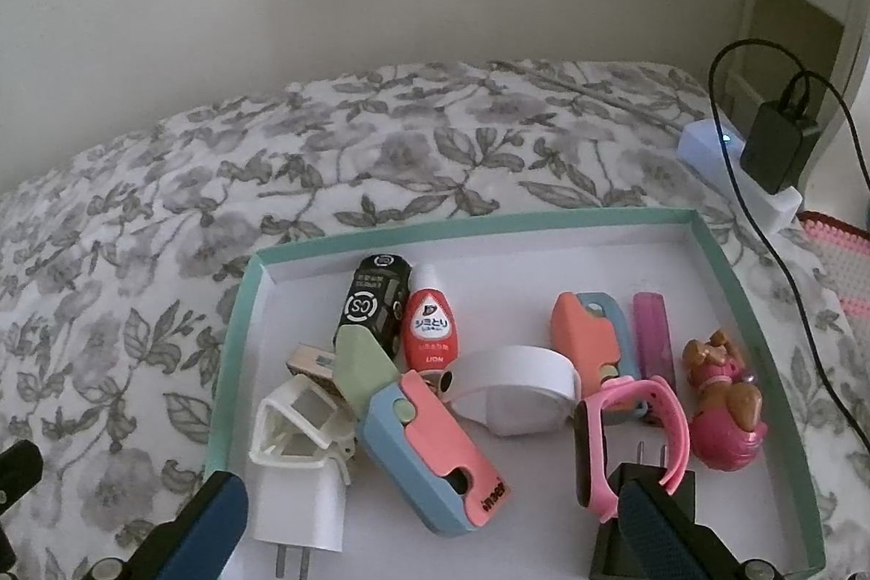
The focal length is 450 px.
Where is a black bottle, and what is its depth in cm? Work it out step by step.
Location: (374, 301)
Opposite edges: (346, 294), (404, 308)
Apparent size = √((404 − 346)² + (308 − 294)²) = 60 px
Real size ≈ 3.2 cm
Distance = focal length × real size ÷ apparent size = 450 × 3.2 ÷ 60 = 24.0 cm
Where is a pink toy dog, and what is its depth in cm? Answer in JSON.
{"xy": [723, 407], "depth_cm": 16.9}
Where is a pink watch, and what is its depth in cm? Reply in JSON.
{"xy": [632, 440], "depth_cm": 20.8}
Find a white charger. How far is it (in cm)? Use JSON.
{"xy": [299, 505], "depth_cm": 18.5}
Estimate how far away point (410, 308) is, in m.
0.24
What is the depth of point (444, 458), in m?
0.18
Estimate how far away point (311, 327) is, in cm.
26.8
